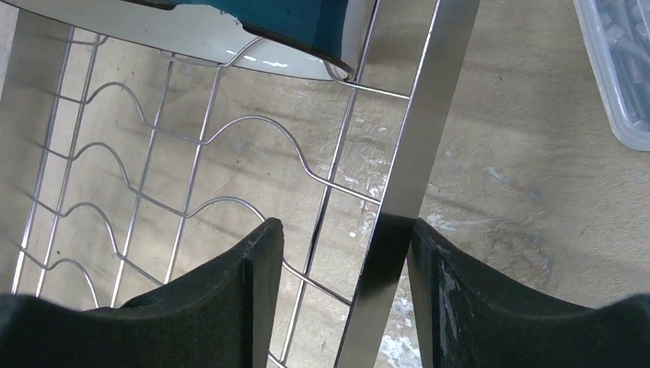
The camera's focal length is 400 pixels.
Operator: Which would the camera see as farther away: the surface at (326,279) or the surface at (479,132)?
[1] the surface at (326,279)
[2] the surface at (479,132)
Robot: 1
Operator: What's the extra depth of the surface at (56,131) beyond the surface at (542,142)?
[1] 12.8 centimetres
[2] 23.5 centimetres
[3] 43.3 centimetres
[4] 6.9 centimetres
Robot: 2
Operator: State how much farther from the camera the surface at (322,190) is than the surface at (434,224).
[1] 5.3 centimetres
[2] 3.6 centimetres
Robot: 2
